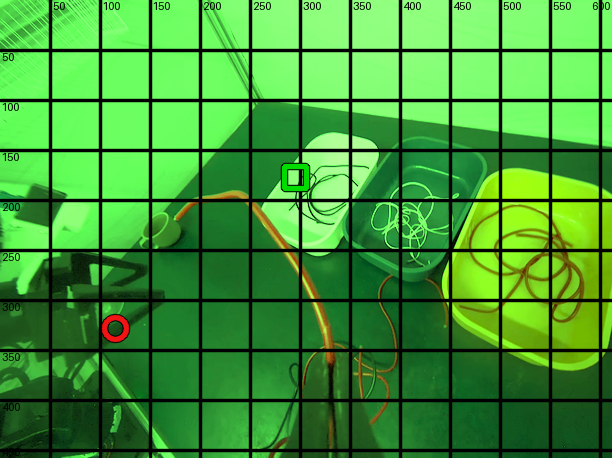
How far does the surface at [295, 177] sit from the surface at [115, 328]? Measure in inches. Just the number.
14.5

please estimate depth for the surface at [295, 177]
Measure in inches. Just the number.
21.5

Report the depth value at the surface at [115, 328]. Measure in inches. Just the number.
11.4

